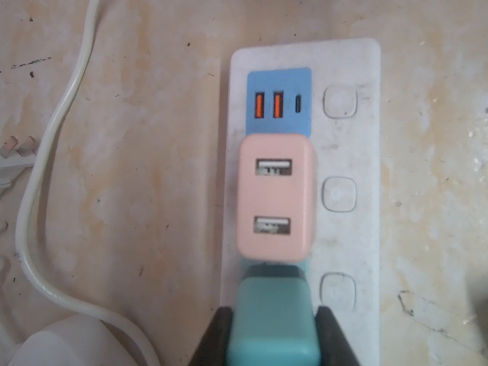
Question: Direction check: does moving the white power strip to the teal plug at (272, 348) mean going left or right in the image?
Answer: left

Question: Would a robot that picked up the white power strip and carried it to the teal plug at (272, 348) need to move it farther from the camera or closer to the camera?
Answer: closer

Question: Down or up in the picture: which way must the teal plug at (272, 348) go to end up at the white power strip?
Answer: up

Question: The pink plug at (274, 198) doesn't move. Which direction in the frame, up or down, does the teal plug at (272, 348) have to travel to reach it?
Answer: up

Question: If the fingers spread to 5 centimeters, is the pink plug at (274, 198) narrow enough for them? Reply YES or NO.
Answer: YES

